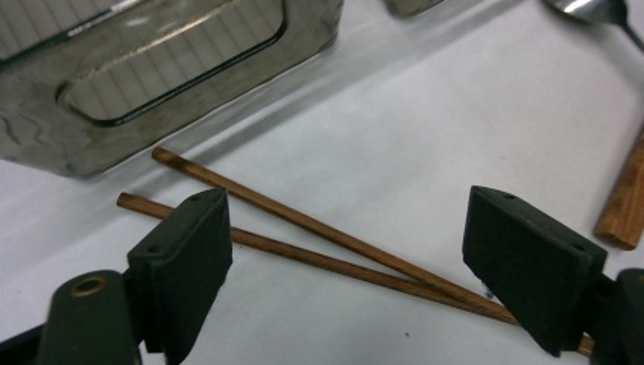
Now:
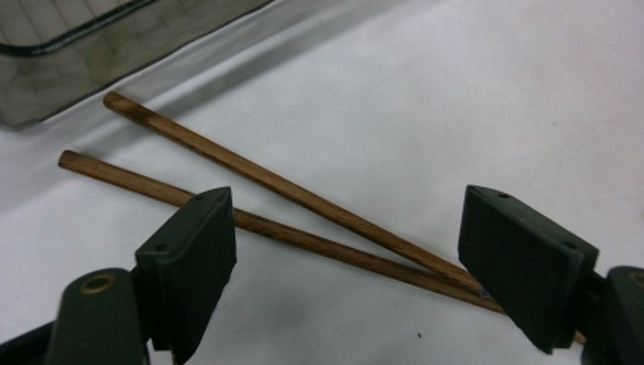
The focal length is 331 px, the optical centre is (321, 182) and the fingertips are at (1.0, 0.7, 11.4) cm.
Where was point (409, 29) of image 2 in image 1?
[383, 90]
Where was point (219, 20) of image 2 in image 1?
[238, 91]
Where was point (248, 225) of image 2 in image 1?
[263, 246]
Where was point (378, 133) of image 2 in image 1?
[364, 170]
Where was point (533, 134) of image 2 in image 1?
[487, 166]
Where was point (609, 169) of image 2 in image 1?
[551, 191]
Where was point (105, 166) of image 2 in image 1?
[151, 204]
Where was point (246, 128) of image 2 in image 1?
[261, 170]
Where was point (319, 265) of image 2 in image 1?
[321, 277]
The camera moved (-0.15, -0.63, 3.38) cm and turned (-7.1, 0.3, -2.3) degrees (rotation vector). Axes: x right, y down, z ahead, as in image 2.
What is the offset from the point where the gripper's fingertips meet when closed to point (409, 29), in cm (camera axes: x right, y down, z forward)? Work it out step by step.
In image 1: (383, 90)
Lens distortion: small
Corrected for the turn = (383, 90) rotated by (7.1, -0.3, 2.3) degrees = (388, 47)
Parallax in x = 388 - 409 = -21 px
Pixels from centre = 388 - 321 = 67 px
Depth = (focal length * move right - pixels from centre * move ahead) / parallax = (331 * (-0.15) - 67 * 3.38) / (-21) = (-49.65 - 226.46) / (-21) = -276.11 / (-21) = 13.1 cm
Right of the camera = (x - centre x) * depth / focal length = (409 - 321) * 13.1 / 331 = 3.5 cm
Down from the camera = (y - centre y) * depth / focal length = (29 - 182) * 13.1 / 331 = -6.1 cm
Offset = (right, down, depth) - fingertips = (3.5, -6.1, 13.1) - (1.0, 0.7, 11.4) = (2.5, -6.8, 1.7) cm
If I closed now, would that point be between the fingertips? no
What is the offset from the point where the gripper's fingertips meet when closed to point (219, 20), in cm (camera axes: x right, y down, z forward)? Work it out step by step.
In image 1: (238, 91)
Lens distortion: small
Corrected for the turn = (238, 91) rotated by (7.1, -0.3, 2.3) degrees = (237, 41)
Parallax in y = 41 - 20 = 21 px
Pixels from centre = 41 - 182 = -141 px
Depth = (focal length * move down - pixels from centre * move ahead) / parallax = (331 * (-0.63) - (-141) * 3.38) / 21 = (-208.53 - (-476.58)) / 21 = 268.05 / 21 = 12.8 cm
Right of the camera = (x - centre x) * depth / focal length = (219 - 321) * 12.8 / 331 = -3.9 cm
Down from the camera = (y - centre y) * depth / focal length = (20 - 182) * 12.8 / 331 = -6.3 cm
Offset = (right, down, depth) - fingertips = (-3.9, -6.3, 12.8) - (1.0, 0.7, 11.4) = (-4.9, -7.0, 1.4) cm
If I closed now, would that point be between the fingertips? no
